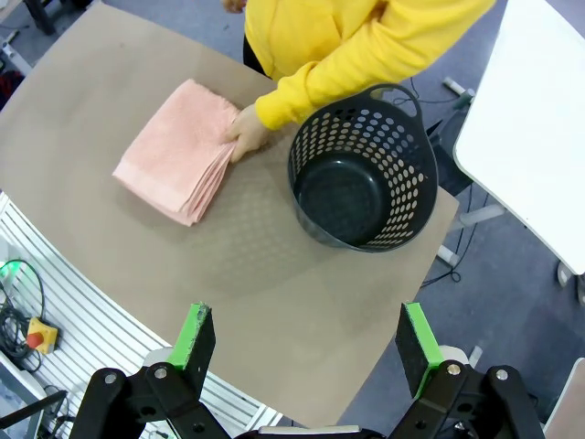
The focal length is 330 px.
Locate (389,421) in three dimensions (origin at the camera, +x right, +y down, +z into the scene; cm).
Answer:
(50.4, 102.7, 147.6)

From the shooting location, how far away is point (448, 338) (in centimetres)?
154.1

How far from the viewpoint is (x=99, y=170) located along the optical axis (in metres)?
0.650

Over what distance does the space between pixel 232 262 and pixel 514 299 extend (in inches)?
68.16

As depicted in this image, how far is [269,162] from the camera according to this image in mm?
684

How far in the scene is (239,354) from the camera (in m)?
0.614

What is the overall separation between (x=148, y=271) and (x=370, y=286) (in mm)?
454

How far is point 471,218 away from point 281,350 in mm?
844

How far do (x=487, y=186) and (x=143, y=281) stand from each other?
2.719 feet

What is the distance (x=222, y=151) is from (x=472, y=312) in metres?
1.577

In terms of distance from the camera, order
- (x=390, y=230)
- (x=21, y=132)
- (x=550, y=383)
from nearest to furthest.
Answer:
(x=390, y=230) < (x=21, y=132) < (x=550, y=383)

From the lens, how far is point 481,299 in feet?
5.197

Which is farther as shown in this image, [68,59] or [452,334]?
[452,334]

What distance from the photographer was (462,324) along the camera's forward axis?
1557 mm

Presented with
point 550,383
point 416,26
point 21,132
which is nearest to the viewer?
point 416,26

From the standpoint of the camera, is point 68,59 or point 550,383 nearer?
point 68,59

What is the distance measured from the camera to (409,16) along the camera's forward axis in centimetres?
38.2

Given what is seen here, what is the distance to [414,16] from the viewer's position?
379mm

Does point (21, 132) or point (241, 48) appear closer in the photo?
point (21, 132)

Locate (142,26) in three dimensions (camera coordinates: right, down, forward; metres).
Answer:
(-0.414, -0.543, 0.723)

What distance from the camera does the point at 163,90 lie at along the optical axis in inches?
27.31

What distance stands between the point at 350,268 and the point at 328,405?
0.291 meters

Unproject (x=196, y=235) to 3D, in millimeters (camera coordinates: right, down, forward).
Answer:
(-194, 21, 646)
